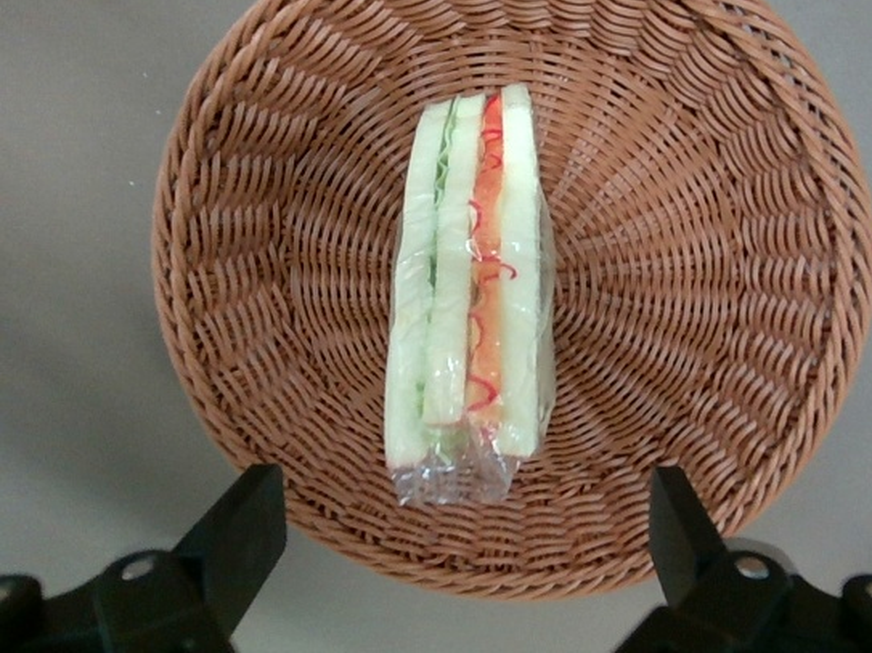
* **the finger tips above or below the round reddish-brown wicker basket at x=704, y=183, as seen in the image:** below
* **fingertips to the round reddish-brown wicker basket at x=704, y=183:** 3.8 inches to the right, 2.9 inches up, 5.0 inches forward
